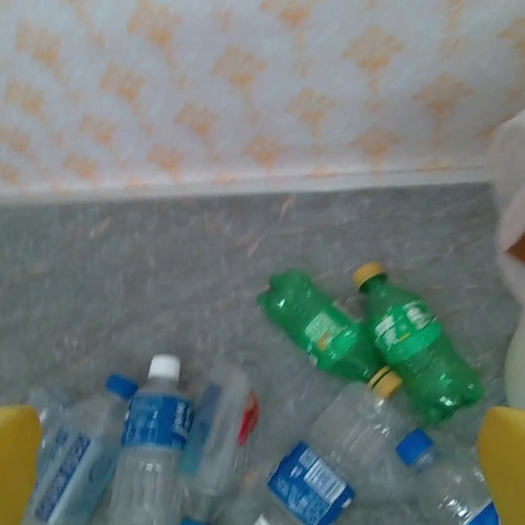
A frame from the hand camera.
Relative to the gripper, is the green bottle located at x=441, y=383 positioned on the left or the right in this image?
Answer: right
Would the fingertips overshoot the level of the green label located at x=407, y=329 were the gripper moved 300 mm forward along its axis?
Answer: yes
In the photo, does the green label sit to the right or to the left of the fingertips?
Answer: right
